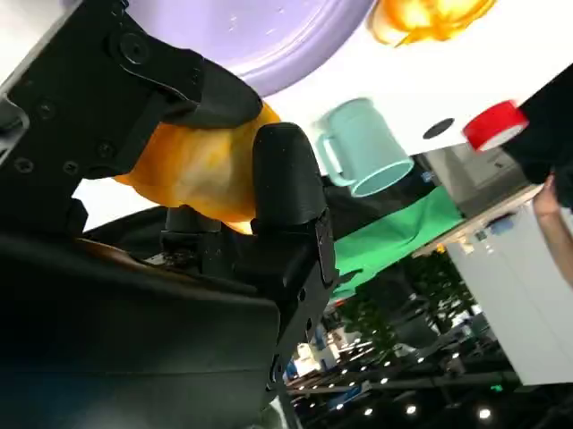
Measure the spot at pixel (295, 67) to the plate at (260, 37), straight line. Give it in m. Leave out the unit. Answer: 0.04
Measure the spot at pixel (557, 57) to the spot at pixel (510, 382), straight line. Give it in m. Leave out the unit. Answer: 3.34
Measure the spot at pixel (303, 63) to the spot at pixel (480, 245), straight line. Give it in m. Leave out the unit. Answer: 2.60
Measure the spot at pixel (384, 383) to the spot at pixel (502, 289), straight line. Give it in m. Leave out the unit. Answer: 1.73
